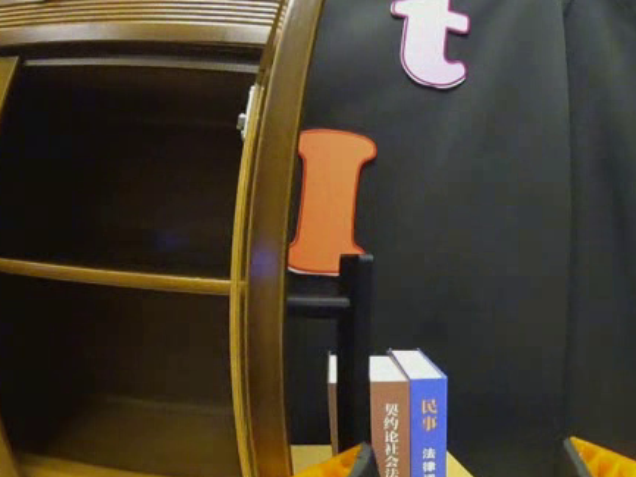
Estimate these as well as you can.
Operator: Which object has the greater depth, the spot at (228, 217) or the spot at (614, 2)?
Robot: the spot at (614, 2)
Operator: Please determine whether the spot at (488, 173) is closer to the camera than the spot at (112, 113).
Robot: nope
Operator: Taking depth into account, what's the distance between the spot at (488, 173) and the spot at (207, 217) in centimetres? Round it.
Robot: about 57 centimetres
Operator: Is the distance from the camera to the spot at (207, 217) greater than the distance to the spot at (585, 74)?
Robot: nope
Operator: Distance from camera to the spot at (259, 253): does it exceed 5 centimetres?
Robot: yep
Operator: What distance is there between the spot at (585, 74) and the spot at (228, 217) in centimetres? Round it.
Robot: about 87 centimetres
